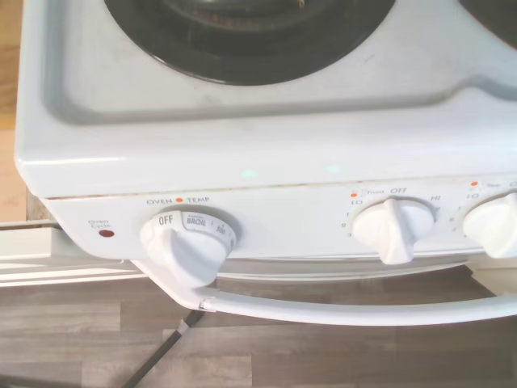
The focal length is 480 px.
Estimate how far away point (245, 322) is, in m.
1.150
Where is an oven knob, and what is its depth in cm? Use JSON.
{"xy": [188, 242], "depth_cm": 29.7}
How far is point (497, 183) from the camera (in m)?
0.287
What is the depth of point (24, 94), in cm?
27.0
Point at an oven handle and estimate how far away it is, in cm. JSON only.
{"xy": [363, 312], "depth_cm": 39.1}
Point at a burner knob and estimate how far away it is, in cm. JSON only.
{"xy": [393, 229], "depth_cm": 28.6}
